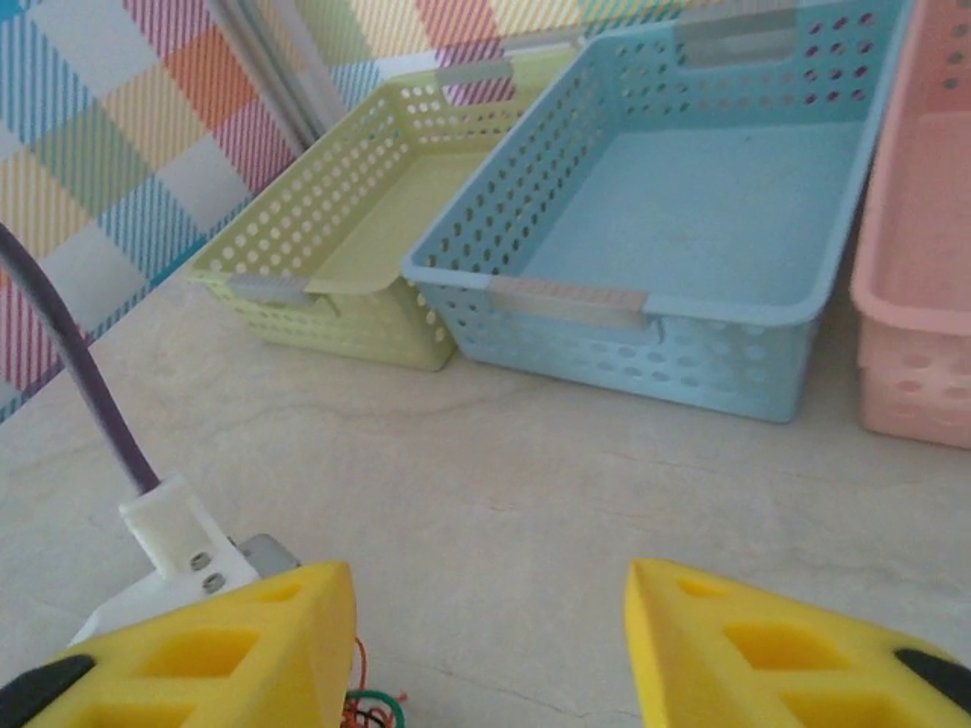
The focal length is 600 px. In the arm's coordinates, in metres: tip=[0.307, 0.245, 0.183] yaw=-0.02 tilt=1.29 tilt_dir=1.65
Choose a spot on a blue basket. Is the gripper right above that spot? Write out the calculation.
Blue basket: pixel (637, 357)
Going straight down, the gripper lands: below the image
Gap right in the image ≈ 0.038 m
Gap up in the image ≈ 0.168 m
Image right, in the arm's axes = (cos(yaw), sin(yaw)) = (cos(-0.02), sin(-0.02)) = (1.000, -0.020)
Image up, in the arm's axes = (-sin(yaw), cos(yaw)) = (0.020, 1.000)
Move = gap right * image right + gap up * image up = 0.038 * (1.000, -0.020) + 0.168 * (0.020, 1.000) = (0.041, 0.167) m
Target = tip + move = (0.307, 0.245) + (0.041, 0.167) = (0.348, 0.412) m
Length of the move = sqrt(0.041^2 + 0.167^2) = 0.172 m
Lined up (within 0.02 m)? 0.172 >= 0.02, so no
